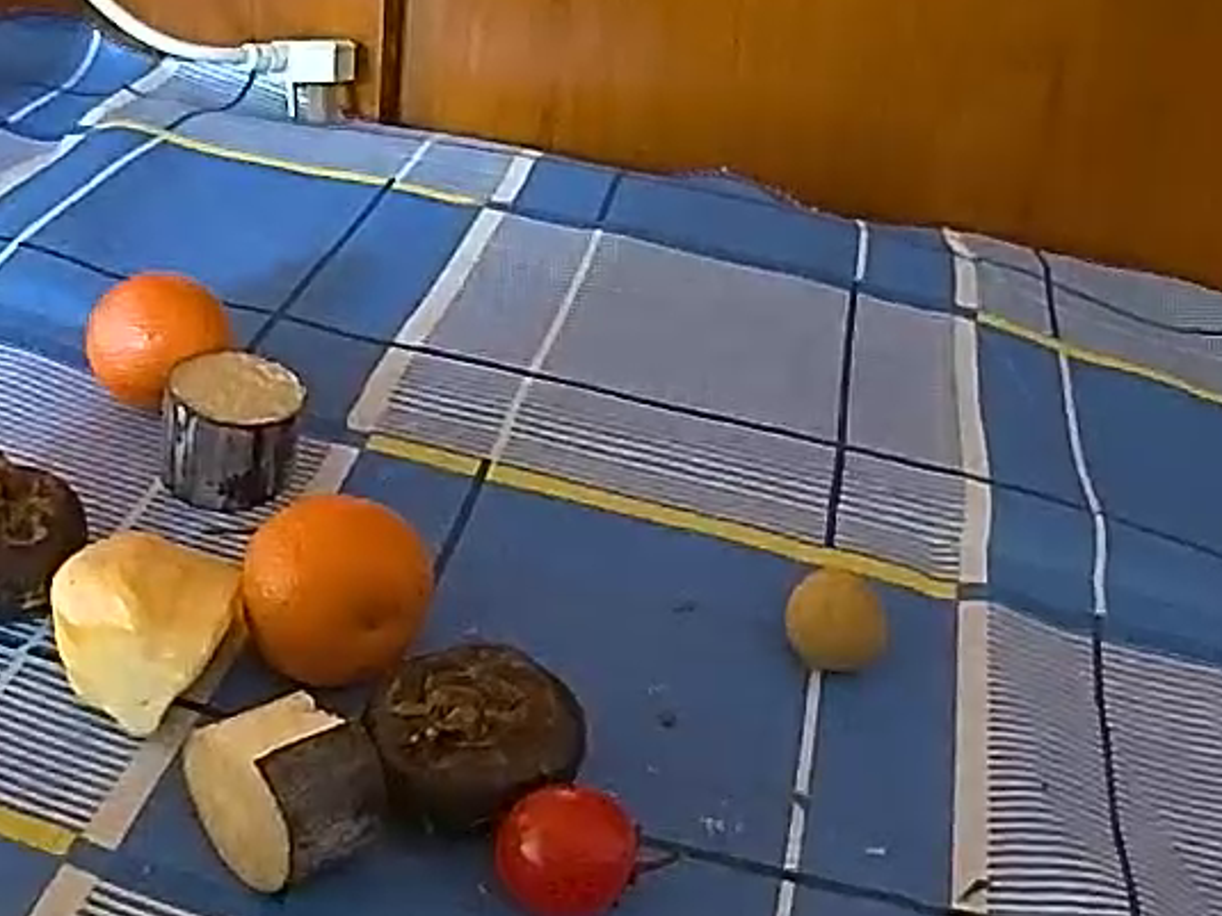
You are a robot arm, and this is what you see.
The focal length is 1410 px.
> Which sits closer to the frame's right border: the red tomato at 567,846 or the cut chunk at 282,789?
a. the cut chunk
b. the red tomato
b
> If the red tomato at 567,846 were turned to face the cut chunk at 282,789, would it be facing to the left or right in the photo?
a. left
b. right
a
